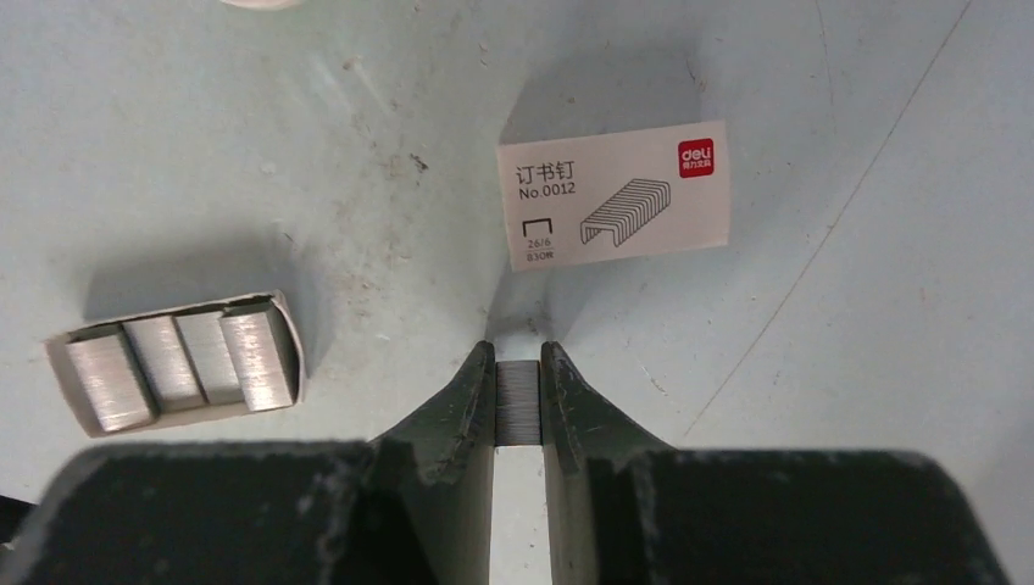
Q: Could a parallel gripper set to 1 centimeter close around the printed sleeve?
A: No.
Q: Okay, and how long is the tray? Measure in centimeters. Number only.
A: 6.0
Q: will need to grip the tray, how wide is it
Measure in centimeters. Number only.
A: 3.2
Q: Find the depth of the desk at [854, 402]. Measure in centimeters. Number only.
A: 16.9
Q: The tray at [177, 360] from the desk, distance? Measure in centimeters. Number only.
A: 20.3
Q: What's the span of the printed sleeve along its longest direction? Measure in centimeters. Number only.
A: 5.4
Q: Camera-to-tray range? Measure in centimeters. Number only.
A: 13.9
